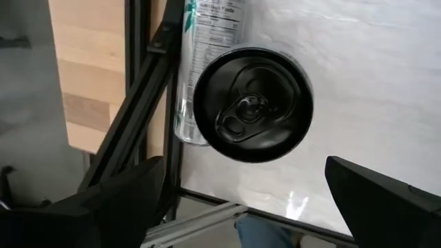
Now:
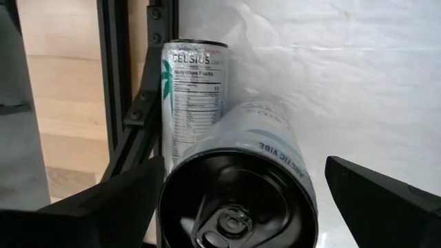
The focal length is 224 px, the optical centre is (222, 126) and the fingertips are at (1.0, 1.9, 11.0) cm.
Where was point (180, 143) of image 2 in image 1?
[196, 74]
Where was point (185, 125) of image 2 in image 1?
[203, 57]
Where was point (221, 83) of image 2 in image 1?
[239, 22]
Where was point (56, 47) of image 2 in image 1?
out of view
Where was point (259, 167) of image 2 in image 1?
[274, 68]
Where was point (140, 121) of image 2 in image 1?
[163, 49]
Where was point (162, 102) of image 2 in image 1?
[183, 35]
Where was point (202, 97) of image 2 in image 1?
[222, 32]
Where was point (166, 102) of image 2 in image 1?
[187, 35]
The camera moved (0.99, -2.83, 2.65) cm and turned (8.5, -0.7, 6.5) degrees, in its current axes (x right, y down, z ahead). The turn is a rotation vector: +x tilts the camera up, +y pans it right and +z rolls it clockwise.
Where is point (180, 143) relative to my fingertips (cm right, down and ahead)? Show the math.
Same point in image 1: (196, 74)
Lens distortion: small
Corrected for the turn = (196, 74) rotated by (-8.5, 0.7, -6.5) degrees = (196, 111)
Shift in y = 111 − 143 = -32 px
Pixels from centre = 111 − 126 = -15 px
Depth = (focal length × move down − pixels from centre × move ahead) ÷ shift = (224 × (-2.83) − (-15) × 2.65) ÷ (-32) = (-633.92 − (-39.75)) ÷ (-32) = -594.17 ÷ (-32) = 18.6 cm
Right of the camera = (x − centre x) × depth ÷ focal length = (180 − 222) × 18.6 ÷ 224 = -3.5 cm
Down from the camera = (y − centre y) × depth ÷ focal length = (143 − 126) × 18.6 ÷ 224 = 1.4 cm
From the fingertips = (right, down, depth) − fingertips = (-3.5, 1.4, 18.6) − (1.0, 1.9, 11.0) = (-4.5, -0.5, 7.6) cm
If I closed now, would that point be between the fingertips? no
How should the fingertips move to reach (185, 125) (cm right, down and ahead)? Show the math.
Same point in image 1: (203, 57)
Lens distortion: small
Corrected for the turn = (203, 57) rotated by (-8.5, 0.7, -6.5) degrees = (201, 94)
Shift in y = 94 − 125 = -31 px
Pixels from centre = 94 − 126 = -32 px
Depth = (focal length × move down − pixels from centre × move ahead) ÷ shift = (224 × (-2.83) − (-32) × 2.65) ÷ (-31) = (-633.92 − (-84.8)) ÷ (-31) = -549.12 ÷ (-31) = 17.7 cm
Right of the camera = (x − centre x) × depth ÷ focal length = (185 − 222) × 17.7 ÷ 224 = -2.9 cm
Down from the camera = (y − centre y) × depth ÷ focal length = (125 − 126) × 17.7 ÷ 224 = -0.1 cm
From the fingertips = (right, down, depth) − fingertips = (-2.9, -0.1, 17.7) − (1.0, 1.9, 11.0) = (-3.9, -2.0, 6.7) cm
If I closed now, would that point be between the fingertips? no
